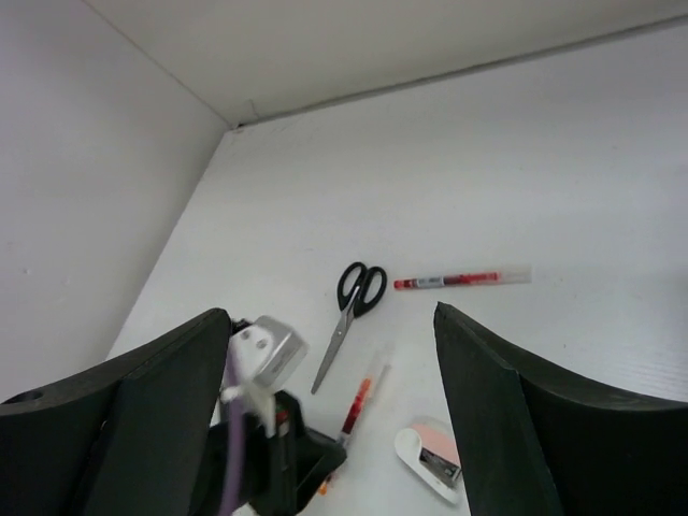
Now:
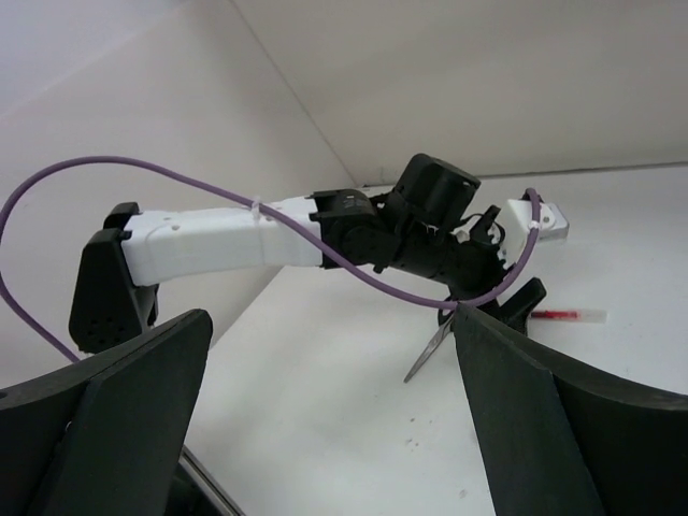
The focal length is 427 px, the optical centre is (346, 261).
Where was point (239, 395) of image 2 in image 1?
hidden
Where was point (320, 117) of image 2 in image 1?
[157, 48]
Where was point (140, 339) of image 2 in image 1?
on the gripper
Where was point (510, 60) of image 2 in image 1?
out of view
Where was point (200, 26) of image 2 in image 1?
out of view
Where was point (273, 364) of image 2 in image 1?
hidden
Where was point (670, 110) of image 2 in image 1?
out of view
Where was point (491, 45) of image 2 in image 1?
out of view
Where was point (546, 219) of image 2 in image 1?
moved
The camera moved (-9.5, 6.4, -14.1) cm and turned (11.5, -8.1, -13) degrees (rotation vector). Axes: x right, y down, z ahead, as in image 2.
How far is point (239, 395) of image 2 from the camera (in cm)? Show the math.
Match in image 1: hidden, so can't triangulate
Estimated depth ≈ 73.7 cm
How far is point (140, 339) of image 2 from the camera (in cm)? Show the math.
Match in image 1: it moves with the camera, so can't triangulate
Estimated depth ≈ 11.2 cm
